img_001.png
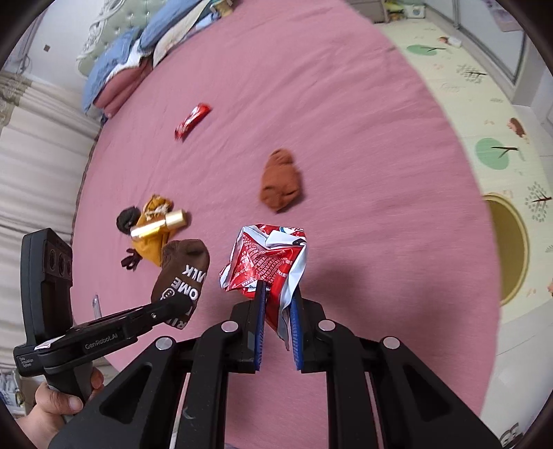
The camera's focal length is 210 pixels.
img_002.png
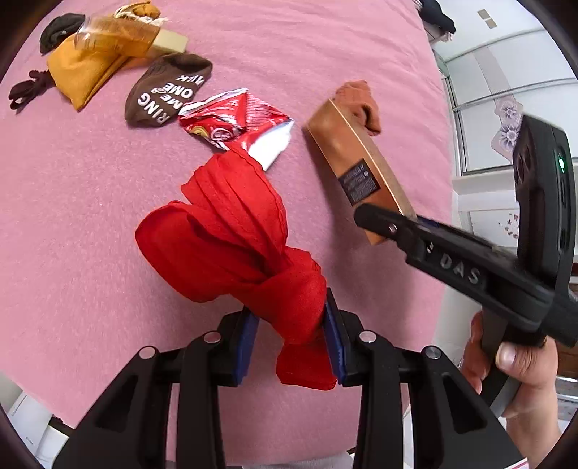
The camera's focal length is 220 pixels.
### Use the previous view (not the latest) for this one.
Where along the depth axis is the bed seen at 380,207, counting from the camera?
Looks like 0.228 m.

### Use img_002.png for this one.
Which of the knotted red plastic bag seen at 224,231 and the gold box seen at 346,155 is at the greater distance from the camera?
Probably the gold box.

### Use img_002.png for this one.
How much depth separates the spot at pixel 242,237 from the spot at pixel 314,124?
I'd say 0.094 m.

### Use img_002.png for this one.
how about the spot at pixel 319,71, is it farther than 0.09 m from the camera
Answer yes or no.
yes

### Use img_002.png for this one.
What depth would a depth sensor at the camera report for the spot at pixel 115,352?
Somewhere near 0.127 m.

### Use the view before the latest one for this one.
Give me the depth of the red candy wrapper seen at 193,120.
It's about 0.424 m away.

